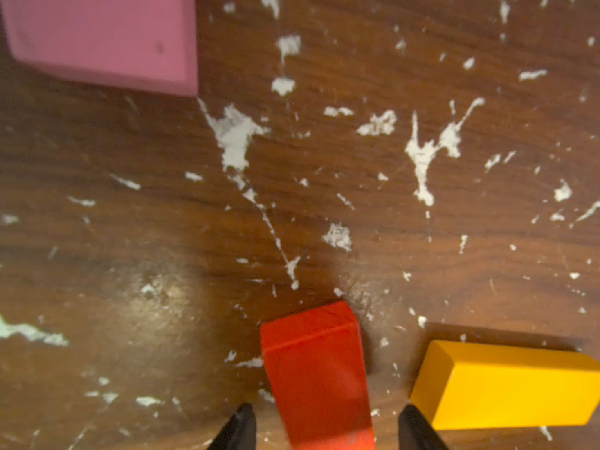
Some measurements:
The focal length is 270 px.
From the viewpoint of this photo, the point at column 92, row 101 is 3 inches away.
A straight line from the point at column 524, row 227 to the pink block near column 101, row 33 would be 5 inches long.
Depth comparison of the pink block near column 101, row 33 and the longer orange block near column 513, row 387: the farther is the longer orange block.
The longer orange block near column 513, row 387 and the point at column 264, row 384 sit about 4 inches from each other.
From the lens, the point at column 524, row 227 is about 4 inches away.
